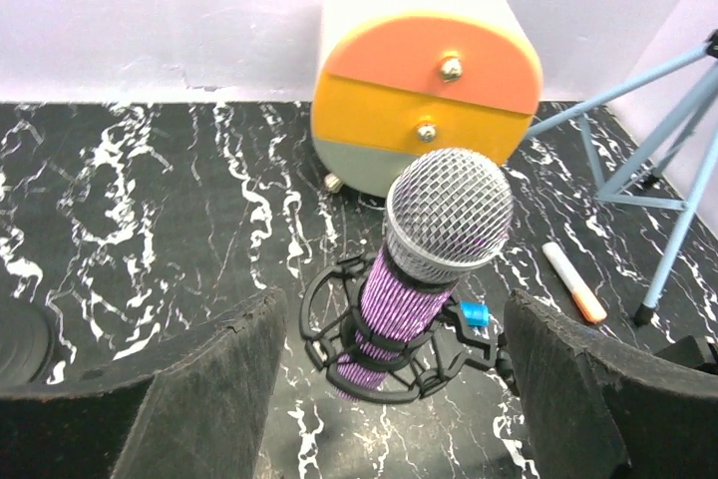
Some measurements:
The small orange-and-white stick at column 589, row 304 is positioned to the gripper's right.
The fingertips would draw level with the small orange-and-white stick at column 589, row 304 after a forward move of 20 centimeters.
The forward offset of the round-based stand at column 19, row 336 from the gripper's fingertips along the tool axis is 8 centimeters.
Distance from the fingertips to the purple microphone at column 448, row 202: 4 centimeters.
